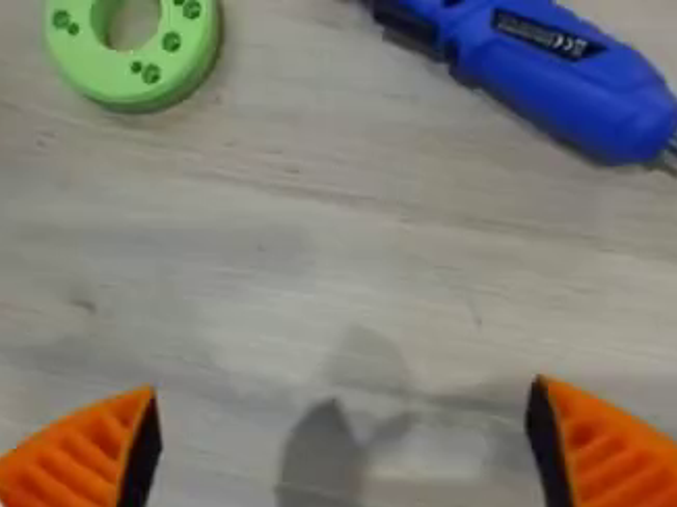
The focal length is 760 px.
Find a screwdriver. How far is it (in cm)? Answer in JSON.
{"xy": [576, 82], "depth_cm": 34.1}
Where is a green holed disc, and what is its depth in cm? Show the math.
Location: (142, 79)
Endpoints: (52, 56), (214, 56)
Size in the image = 214 - 52 = 162 px
Real size ≈ 8.3 cm
Distance = focal length · real size / size in the image = 760 · 8.3 / 162 = 38.9 cm
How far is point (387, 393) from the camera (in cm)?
38.5
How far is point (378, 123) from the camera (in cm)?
39.0
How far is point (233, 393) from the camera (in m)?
0.393
